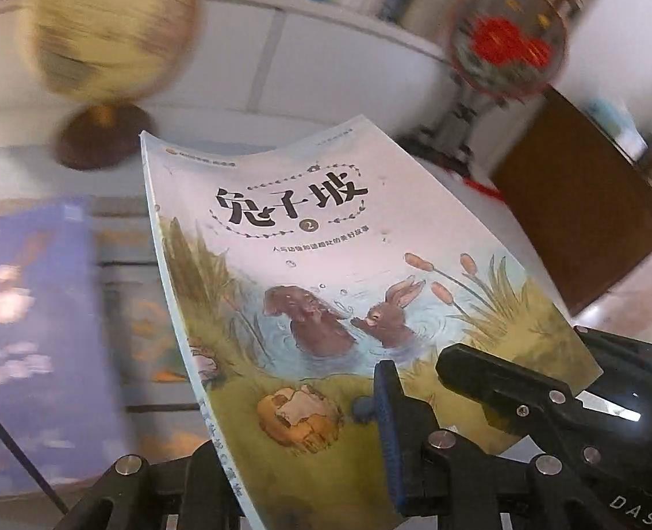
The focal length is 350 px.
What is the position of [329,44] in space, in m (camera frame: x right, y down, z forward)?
(0.003, -0.314, 0.431)

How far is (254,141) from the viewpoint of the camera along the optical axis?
1.462 ft

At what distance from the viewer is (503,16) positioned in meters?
0.38

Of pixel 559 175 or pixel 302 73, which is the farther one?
pixel 559 175

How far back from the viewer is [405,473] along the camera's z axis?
0.227 ft

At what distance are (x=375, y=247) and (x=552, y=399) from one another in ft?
0.36

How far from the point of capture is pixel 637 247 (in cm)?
38.1

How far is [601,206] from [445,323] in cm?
51.6

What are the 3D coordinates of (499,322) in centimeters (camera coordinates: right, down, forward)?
(7.7, 2.5, 14.2)

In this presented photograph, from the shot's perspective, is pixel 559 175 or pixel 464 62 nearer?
pixel 464 62

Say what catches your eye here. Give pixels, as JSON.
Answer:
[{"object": "globe", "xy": [106, 18]}]

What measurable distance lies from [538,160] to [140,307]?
68.5cm

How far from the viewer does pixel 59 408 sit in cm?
16.0

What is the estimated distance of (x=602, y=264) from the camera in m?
0.44

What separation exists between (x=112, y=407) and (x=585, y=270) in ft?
2.10

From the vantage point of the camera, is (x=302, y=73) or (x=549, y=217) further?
(x=549, y=217)

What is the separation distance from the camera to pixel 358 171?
216 mm

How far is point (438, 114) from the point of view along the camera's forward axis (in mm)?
566
